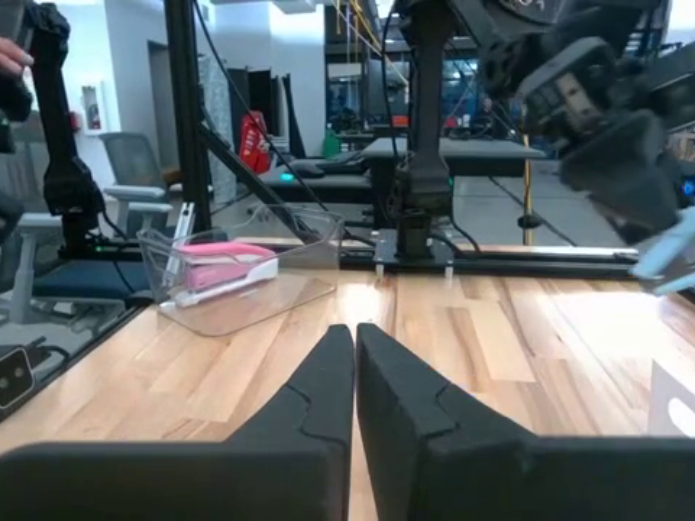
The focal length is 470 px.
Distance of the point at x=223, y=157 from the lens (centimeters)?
73.2 centimeters
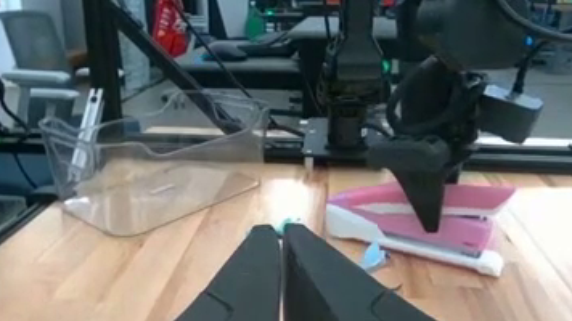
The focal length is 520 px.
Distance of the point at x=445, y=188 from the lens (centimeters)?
50.6 centimeters
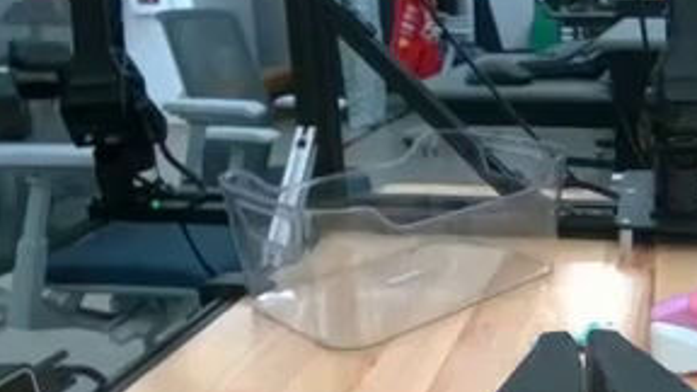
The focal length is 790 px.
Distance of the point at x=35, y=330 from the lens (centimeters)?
168.8 centimeters
